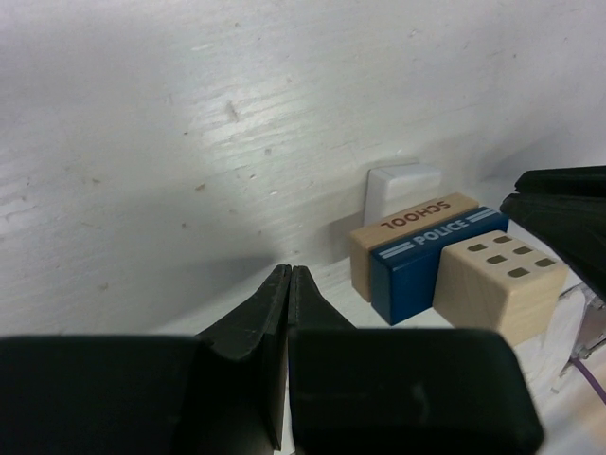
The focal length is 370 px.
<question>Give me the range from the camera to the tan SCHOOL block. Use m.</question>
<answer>approximately 0.147 m</answer>
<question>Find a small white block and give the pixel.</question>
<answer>402,185</answer>
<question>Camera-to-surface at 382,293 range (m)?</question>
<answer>approximately 0.137 m</answer>
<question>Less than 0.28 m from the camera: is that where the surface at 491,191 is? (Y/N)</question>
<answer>Y</answer>
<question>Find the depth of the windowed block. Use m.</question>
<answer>approximately 0.116 m</answer>
